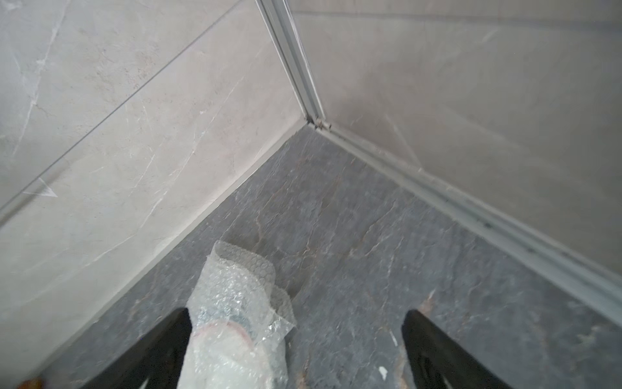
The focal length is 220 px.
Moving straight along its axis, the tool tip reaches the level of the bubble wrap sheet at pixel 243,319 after 12 centimetres.
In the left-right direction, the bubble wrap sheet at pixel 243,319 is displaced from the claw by 8 centimetres to the left.
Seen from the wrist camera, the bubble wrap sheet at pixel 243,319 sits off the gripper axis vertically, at 17 centimetres down.
